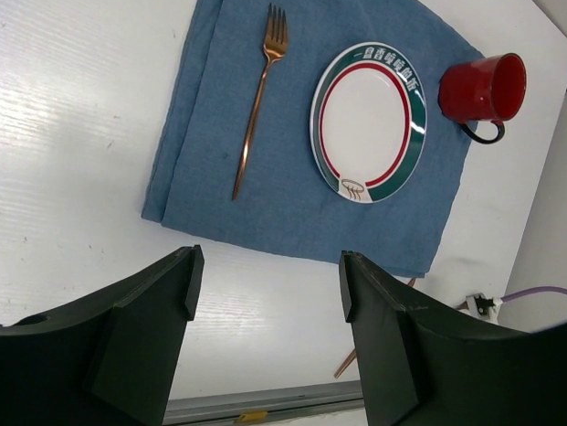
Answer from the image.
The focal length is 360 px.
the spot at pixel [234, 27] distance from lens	36.4cm
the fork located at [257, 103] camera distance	39.1cm
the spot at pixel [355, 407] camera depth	58.0cm
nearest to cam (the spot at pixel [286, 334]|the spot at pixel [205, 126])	the spot at pixel [205, 126]
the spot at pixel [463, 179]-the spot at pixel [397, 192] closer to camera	the spot at pixel [397, 192]
